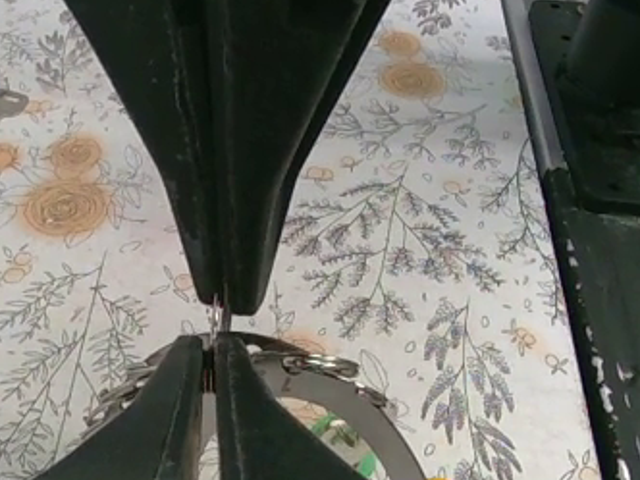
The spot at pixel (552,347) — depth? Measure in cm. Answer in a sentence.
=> From the viewpoint of this photo, the spot at pixel (552,347) is 32.5 cm away.
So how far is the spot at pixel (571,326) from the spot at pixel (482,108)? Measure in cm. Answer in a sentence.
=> The distance from the spot at pixel (571,326) to the spot at pixel (482,108) is 15.3 cm.
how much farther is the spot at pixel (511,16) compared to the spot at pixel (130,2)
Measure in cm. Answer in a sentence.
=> Along the optical axis, the spot at pixel (511,16) lies beyond the spot at pixel (130,2) by 43.3 cm.
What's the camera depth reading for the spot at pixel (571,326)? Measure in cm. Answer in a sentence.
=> The spot at pixel (571,326) appears at a camera distance of 34.1 cm.
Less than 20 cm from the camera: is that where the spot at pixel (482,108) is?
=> no
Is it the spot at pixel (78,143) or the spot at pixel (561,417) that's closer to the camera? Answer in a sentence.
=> The nearer to the camera, of the spot at pixel (78,143) and the spot at pixel (561,417), is the spot at pixel (561,417).
